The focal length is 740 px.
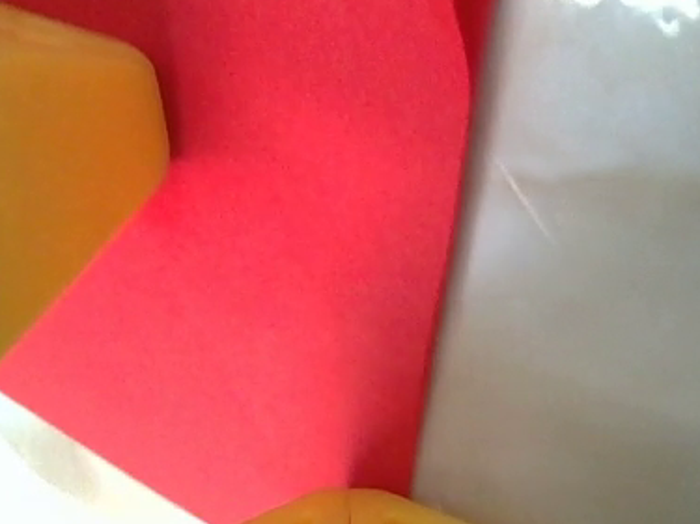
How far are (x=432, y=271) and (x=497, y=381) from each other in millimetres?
14

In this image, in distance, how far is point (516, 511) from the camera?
0.083 m

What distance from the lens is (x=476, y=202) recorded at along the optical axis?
75mm

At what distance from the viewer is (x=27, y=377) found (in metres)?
0.132

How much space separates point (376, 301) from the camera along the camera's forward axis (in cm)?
8.5

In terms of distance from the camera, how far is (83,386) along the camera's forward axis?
0.404 feet

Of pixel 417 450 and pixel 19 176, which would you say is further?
pixel 417 450

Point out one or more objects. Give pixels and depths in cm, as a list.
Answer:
- paper (294, 166): 8.6 cm

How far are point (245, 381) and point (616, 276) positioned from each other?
0.174 feet

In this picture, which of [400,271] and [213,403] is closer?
[400,271]

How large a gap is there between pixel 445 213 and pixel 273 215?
0.023 meters

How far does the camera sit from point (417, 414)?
3.41 inches

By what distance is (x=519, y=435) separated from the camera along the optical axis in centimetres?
8.0

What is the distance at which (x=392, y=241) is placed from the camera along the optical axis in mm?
82

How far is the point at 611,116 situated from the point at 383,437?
1.84 inches

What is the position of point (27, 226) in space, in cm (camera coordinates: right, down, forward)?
(-2.9, -0.3, 6.7)

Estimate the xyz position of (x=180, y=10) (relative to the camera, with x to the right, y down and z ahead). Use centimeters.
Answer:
(-2.0, -3.0, 8.8)
